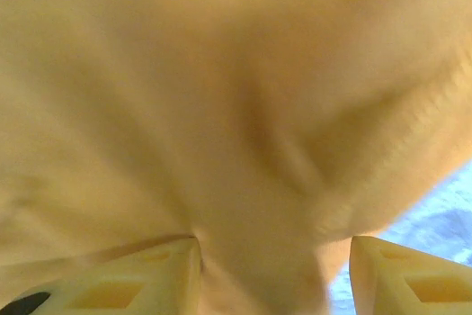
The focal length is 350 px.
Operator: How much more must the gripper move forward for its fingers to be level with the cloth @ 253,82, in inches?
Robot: 0.5 inches
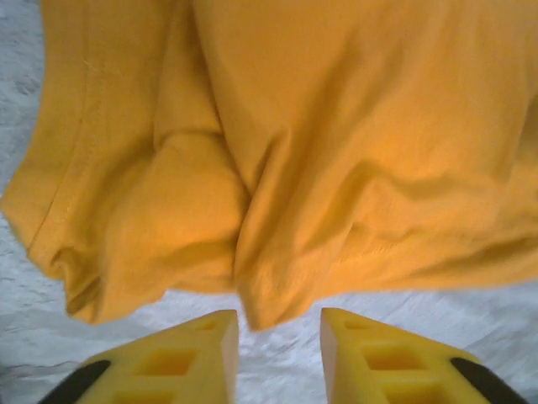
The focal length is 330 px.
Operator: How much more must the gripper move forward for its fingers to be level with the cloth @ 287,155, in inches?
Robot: 2.8 inches
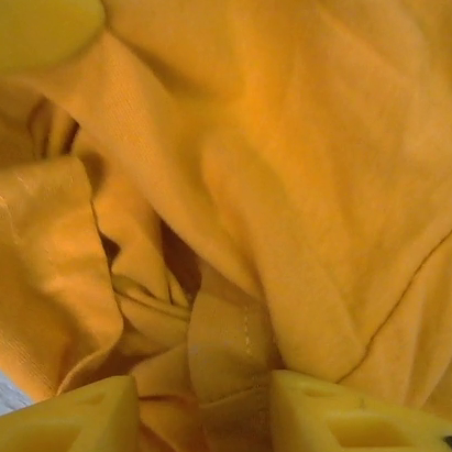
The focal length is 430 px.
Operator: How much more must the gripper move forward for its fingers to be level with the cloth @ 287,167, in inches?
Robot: 1.1 inches
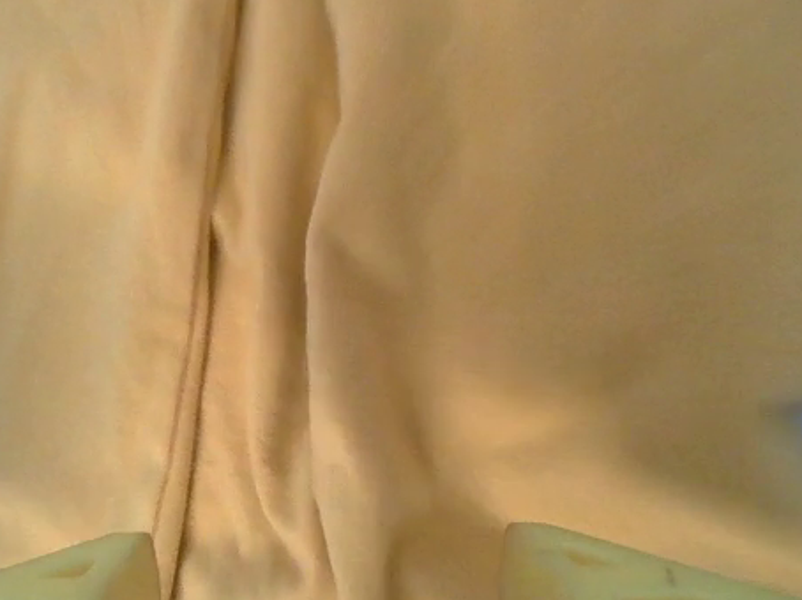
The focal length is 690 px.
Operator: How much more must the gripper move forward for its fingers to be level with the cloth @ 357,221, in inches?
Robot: 3.1 inches
